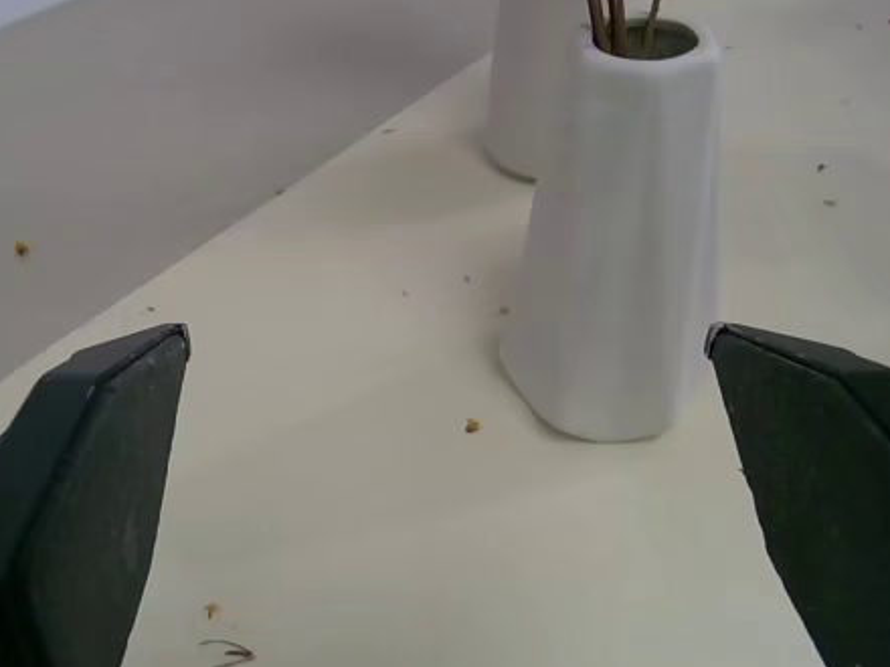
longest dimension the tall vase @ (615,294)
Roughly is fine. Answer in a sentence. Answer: That's around 6 inches.
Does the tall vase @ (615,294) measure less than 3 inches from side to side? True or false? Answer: true
